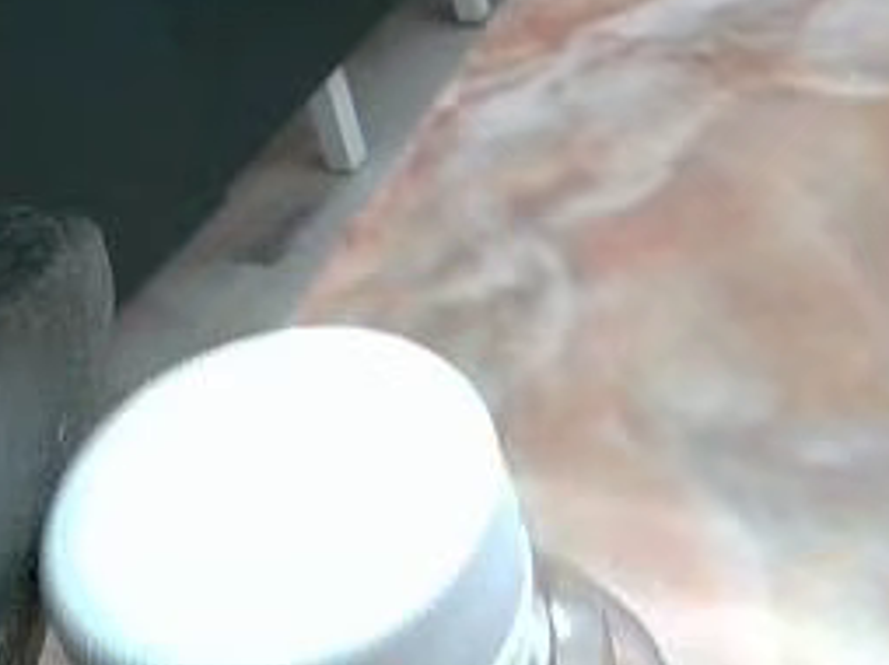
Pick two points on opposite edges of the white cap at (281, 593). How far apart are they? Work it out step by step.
Real size ≈ 2.5 cm
Edge pixels: (74, 663), (519, 515)
Size in pixels = √((519 - 74)² + (663 - 515)²) = 469 px
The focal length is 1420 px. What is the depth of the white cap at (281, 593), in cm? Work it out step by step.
Distance from the camera = focal length · real size / size in pixels = 1420 · 2.5 / 469 = 7.6 cm
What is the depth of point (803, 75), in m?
0.368
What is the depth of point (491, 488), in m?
0.079
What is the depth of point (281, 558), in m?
0.076
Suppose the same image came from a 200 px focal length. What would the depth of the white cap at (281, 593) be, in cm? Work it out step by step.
Distance from the camera = focal length · real size / size in pixels = 200 · 2.5 / 469 = 1.1 cm
